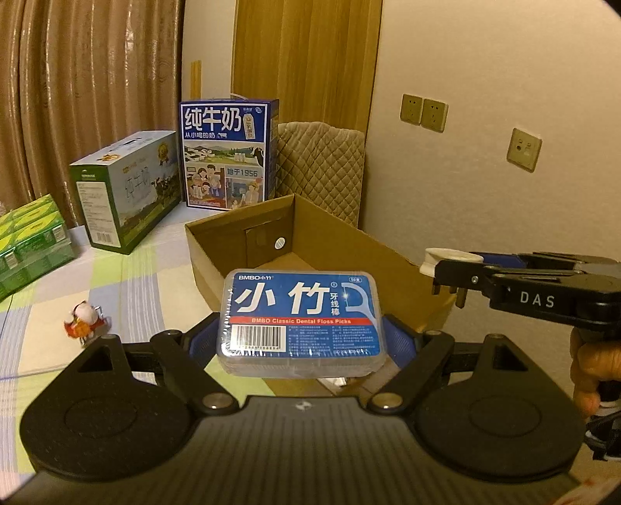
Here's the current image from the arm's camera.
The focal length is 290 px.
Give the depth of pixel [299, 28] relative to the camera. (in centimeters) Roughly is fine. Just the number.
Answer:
65
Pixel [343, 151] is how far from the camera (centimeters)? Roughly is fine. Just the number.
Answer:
89
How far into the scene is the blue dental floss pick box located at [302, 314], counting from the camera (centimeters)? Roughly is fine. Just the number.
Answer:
14
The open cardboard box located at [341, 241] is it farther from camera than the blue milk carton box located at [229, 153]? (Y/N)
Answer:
N
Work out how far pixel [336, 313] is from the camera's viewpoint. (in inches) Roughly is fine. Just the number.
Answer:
5
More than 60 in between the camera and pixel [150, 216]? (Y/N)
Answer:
N
